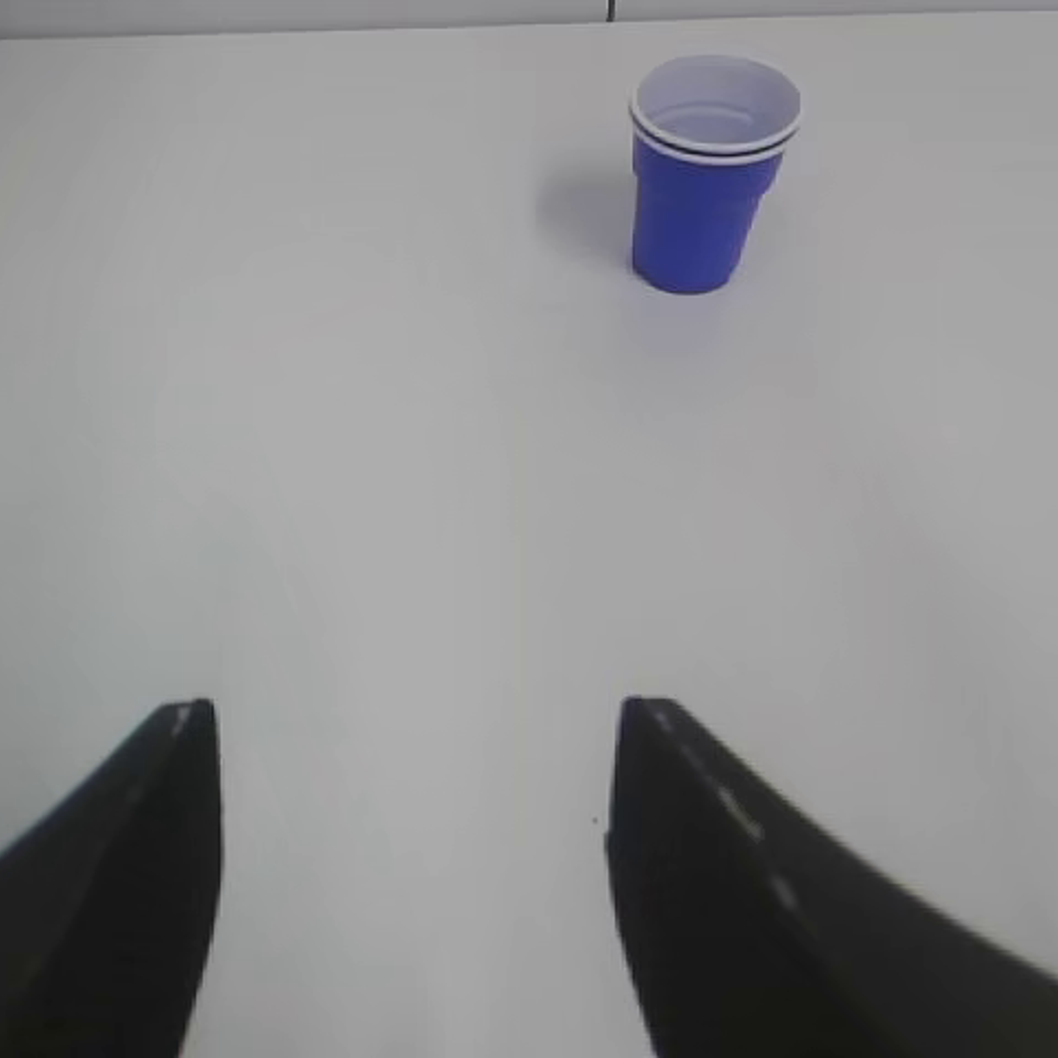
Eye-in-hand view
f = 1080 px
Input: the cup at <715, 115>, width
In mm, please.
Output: about 58 millimeters
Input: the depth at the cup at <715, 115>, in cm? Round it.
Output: about 50 centimeters
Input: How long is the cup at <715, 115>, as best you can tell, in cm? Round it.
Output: about 10 centimeters
